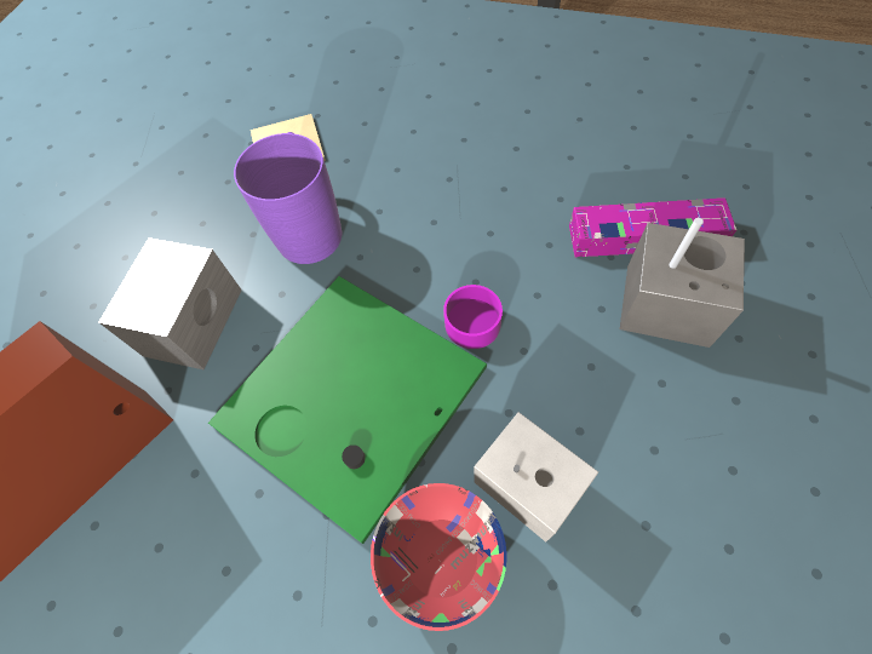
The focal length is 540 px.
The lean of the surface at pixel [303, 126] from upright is 90 deg.
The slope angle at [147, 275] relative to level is 0 deg.
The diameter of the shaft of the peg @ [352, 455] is 1.7 cm.
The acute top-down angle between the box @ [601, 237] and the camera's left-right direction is 2 deg.
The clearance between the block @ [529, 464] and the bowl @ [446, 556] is 1.2 cm.
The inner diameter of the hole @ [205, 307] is 3.3 cm.
